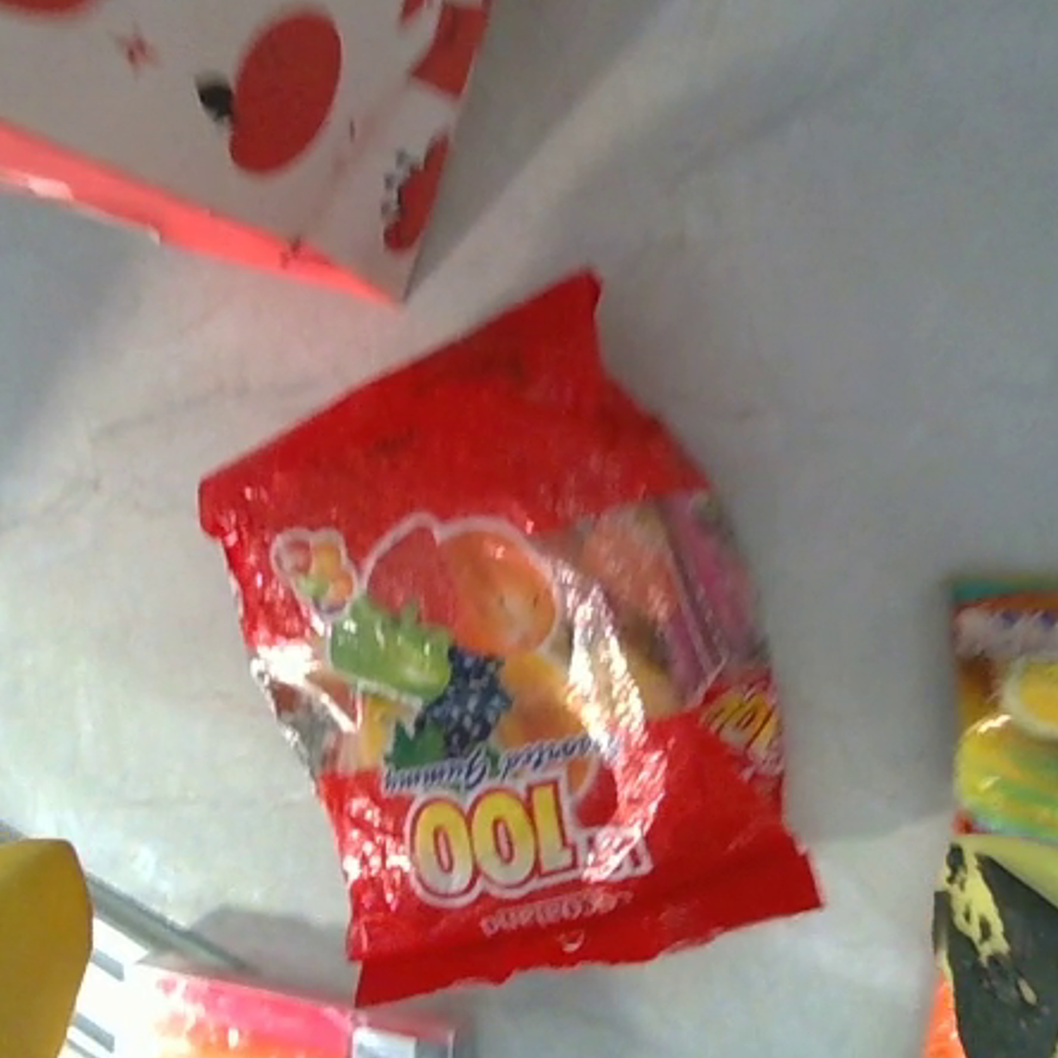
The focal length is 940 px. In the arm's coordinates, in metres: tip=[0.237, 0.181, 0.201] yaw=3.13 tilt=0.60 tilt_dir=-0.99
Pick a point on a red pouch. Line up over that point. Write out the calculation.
Red pouch: at (506, 651)
Going straight down, the gripper lands at: (718, 692)
Offset right in the picture ≈ -0.051 m
Offset up in the picture ≈ 0.009 m
Picture right, in the arm's axes = (cos(yaw), sin(yaw)) = (cos(3.13), sin(3.13)) = (-1.000, 0.012)
Picture up, in the arm's axes = (-sin(yaw), cos(yaw)) = (-0.012, -1.000)
Move = offset right × picture right + offset up × picture up = -0.051 × (-1.000, 0.012) + 0.009 × (-0.012, -1.000) = (0.051, -0.010) m
Goal = tip + move = (0.237, 0.181) + (0.051, -0.010) = (0.288, 0.171) m
Length of the move = √(0.051² + (-0.010)²) = 0.052 m
Lined up before the move (within 0.02 m)? 0.052 ≥ 0.02, so no
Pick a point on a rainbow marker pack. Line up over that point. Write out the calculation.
Rainbow marker pack: at (256, 1035)
Going straight down, the gripper lands at: (718, 692)
Offset right in the picture ≈ -0.162 m
Offset up in the picture ≈ -0.128 m
Picture right, in the arm's axes = (cos(yaw), sin(yaw)) = (cos(3.13), sin(3.13)) = (-1.000, 0.012)
Picture up, in the arm's axes = (-sin(yaw), cos(yaw)) = (-0.012, -1.000)
Move = offset right × picture right + offset up × picture up = -0.162 × (-1.000, 0.012) + (-0.128) × (-0.012, -1.000) = (0.164, 0.126) m
Goal = tip + move = (0.237, 0.181) + (0.164, 0.126) = (0.401, 0.307) m
Length of the move = √(0.164² + 0.126²) = 0.207 m
Lined up before the move (within 0.02 m)? 0.207 ≥ 0.02, so no
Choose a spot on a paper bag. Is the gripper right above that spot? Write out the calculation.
Paper bag: at (103, 103)
Going straight down, the gripper lands at: (718, 692)
Offset right in the picture ≈ -0.093 m
Offset up in the picture ≈ 0.117 m
Picture right, in the arm's axes = (cos(yaw), sin(yaw)) = (cos(3.13), sin(3.13)) = (-1.000, 0.012)
Picture up, in the arm's axes = (-sin(yaw), cos(yaw)) = (-0.012, -1.000)
Move = offset right × picture right + offset up × picture up = -0.093 × (-1.000, 0.012) + 0.117 × (-0.012, -1.000) = (0.092, -0.118) m
Goal = tip + move = (0.237, 0.181) + (0.092, -0.118) = (0.329, 0.063) m
Length of the move = √(0.092² + (-0.118)²) = 0.150 m
Lined up (within 0.02 m)? 0.150 ≥ 0.02, so no
